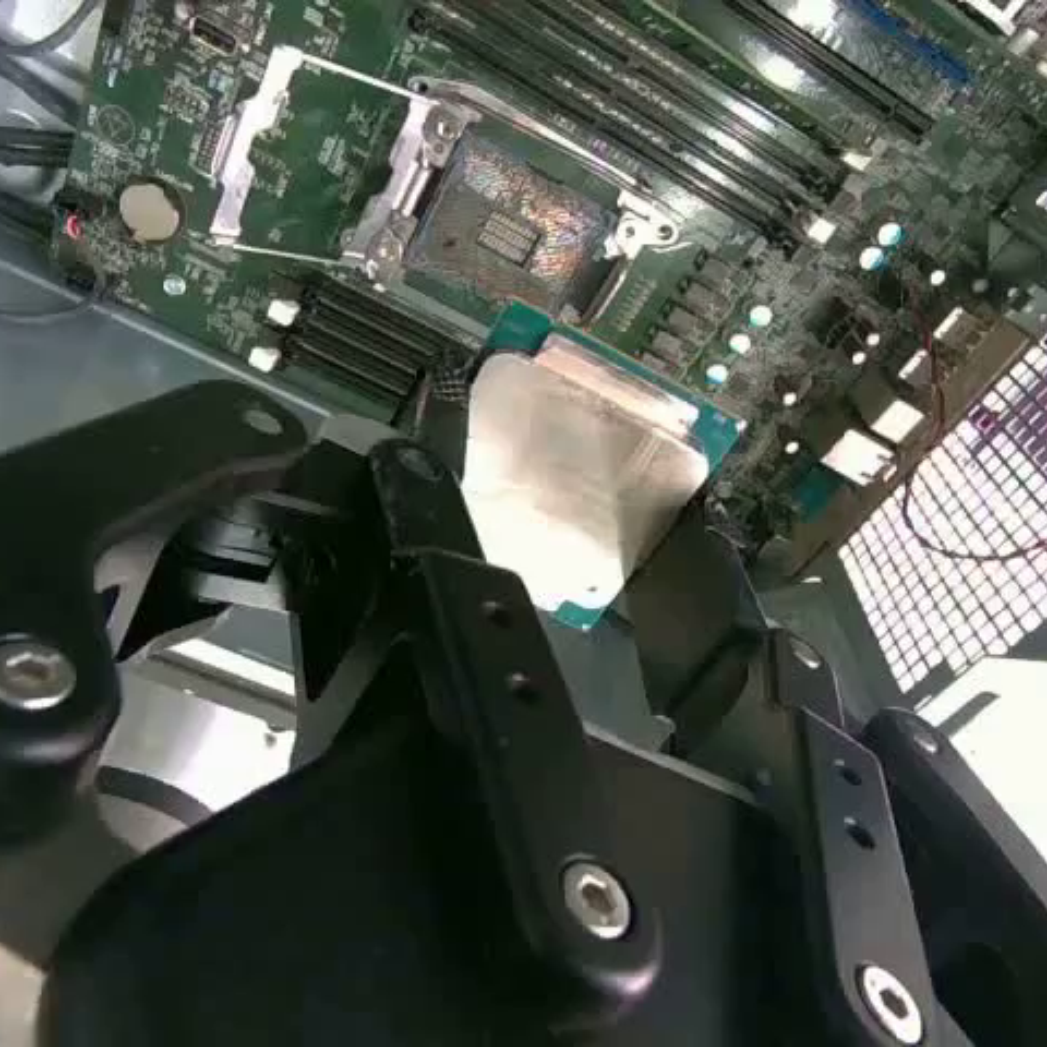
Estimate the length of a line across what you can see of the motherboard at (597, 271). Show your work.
True size ≈ 32.8 cm
Edges: (66, 271), (987, 271)
Size in pixels = 987 − 66 = 921 px
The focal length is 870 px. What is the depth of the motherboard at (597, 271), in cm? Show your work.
Depth = focal length × true size / size in pixels = 870 × 32.8 / 921 = 31.0 cm
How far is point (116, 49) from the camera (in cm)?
27.1
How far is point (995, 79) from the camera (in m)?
0.263
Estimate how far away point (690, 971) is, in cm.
6.7
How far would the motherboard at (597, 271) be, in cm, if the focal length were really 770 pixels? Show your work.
Depth = focal length × true size / size in pixels = 770 × 32.8 / 921 = 27.4 cm
